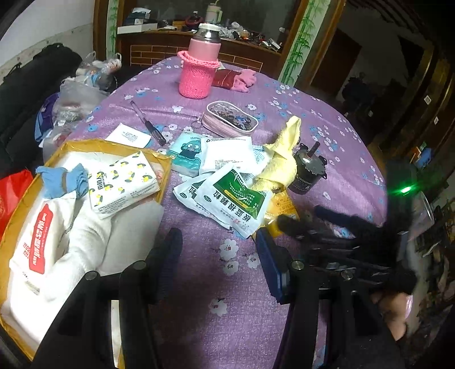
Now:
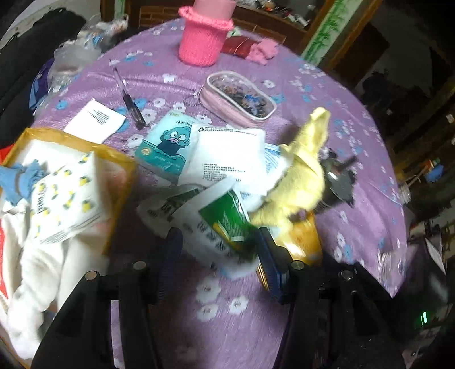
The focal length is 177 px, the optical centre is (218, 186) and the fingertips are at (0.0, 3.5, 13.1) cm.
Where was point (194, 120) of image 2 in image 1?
[202, 136]
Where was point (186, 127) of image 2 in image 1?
[197, 140]
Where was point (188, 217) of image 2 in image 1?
[207, 190]
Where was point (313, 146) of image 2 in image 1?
[288, 145]
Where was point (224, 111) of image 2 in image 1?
[221, 129]
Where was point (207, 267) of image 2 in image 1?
[226, 229]
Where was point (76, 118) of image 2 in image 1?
[109, 137]
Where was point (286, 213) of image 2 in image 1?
[270, 186]
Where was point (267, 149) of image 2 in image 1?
[255, 149]
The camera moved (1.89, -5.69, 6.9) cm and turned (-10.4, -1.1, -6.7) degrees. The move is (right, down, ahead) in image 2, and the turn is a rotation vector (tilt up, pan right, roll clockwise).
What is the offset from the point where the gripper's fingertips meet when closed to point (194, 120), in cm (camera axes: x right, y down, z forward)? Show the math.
Same point in image 1: (202, 136)
Lens distortion: small
Corrected for the turn = (202, 136) rotated by (10.4, 1.1, 6.7) degrees = (213, 98)
Shift in y = 98 - 120 = -22 px
Pixels from centre = 98 - 186 = -88 px
Depth = (focal length * move down - pixels from centre * move ahead) / shift = (177 * (-5.69) - (-88) * 6.9) / (-22) = (-1007.13 - (-607.2)) / (-22) = -399.93 / (-22) = 18.2 cm
Right of the camera: about -2.7 cm
Down from the camera: about -7.3 cm
Offset = (right, down, depth) - fingertips = (-2.7, -7.3, 18.2) - (0.0, 3.5, 13.1) = (-2.7, -10.8, 5.1) cm
Would closing now pinch that exact spot? no
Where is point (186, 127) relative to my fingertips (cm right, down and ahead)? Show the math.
Same point in image 1: (197, 140)
Lens distortion: small
Corrected for the turn = (197, 140) rotated by (10.4, 1.1, 6.7) degrees = (207, 102)
Shift in y = 102 - 127 = -25 px
Pixels from centre = 102 - 186 = -84 px
Depth = (focal length * move down - pixels from centre * move ahead) / shift = (177 * (-5.69) - (-84) * 6.9) / (-25) = (-1007.13 - (-579.6)) / (-25) = -427.53 / (-25) = 17.1 cm
Right of the camera: about -3.4 cm
Down from the camera: about -6.1 cm
Offset = (right, down, depth) - fingertips = (-3.4, -6.1, 17.1) - (0.0, 3.5, 13.1) = (-3.4, -9.6, 4.0) cm
Would closing now pinch that exact spot? no
